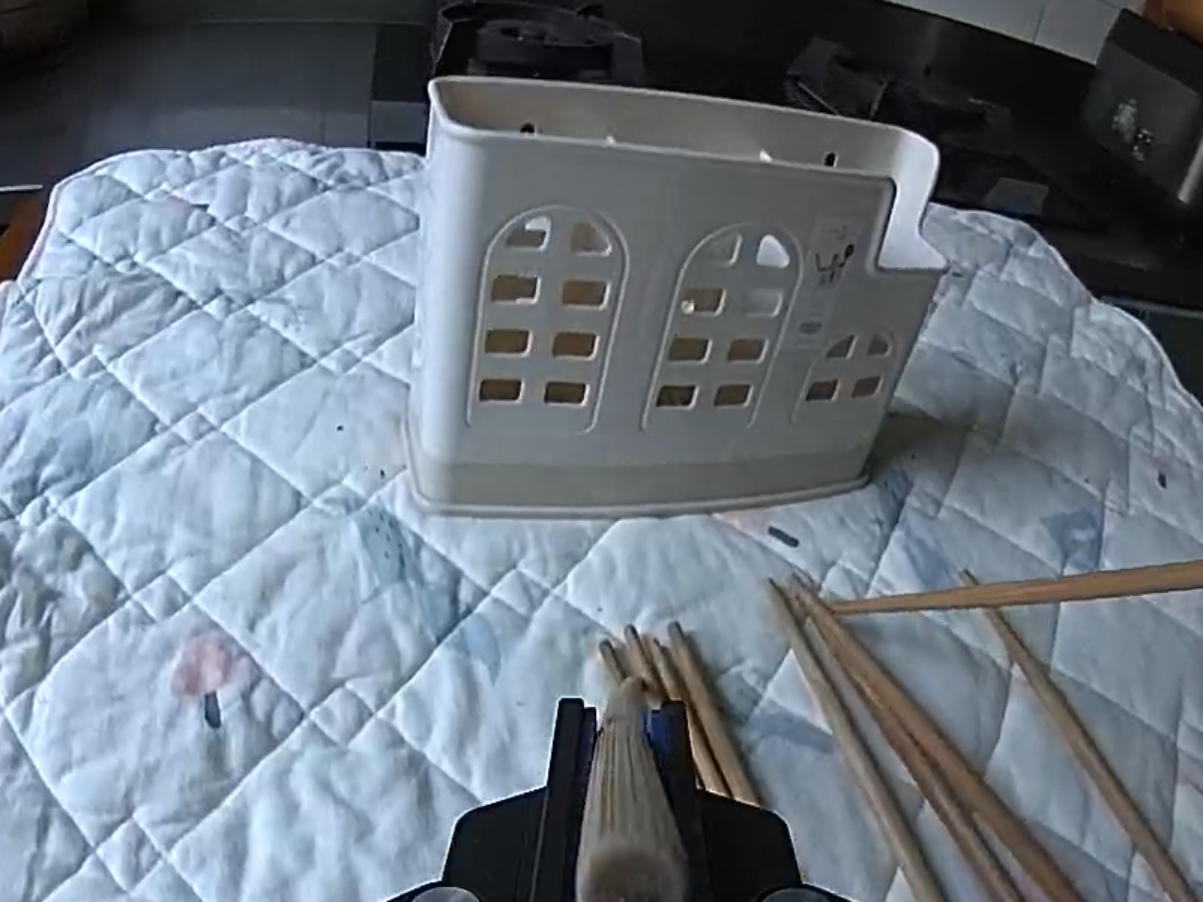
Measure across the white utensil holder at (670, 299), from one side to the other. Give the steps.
True size ≈ 15.7 cm
Opposite edges: (666, 511), (692, 96)
Size in pixels = √((692 - 666)² + (511 - 96)²) = 416 px
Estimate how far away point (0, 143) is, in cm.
59.4
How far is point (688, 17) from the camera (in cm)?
105.9
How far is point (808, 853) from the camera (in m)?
0.251
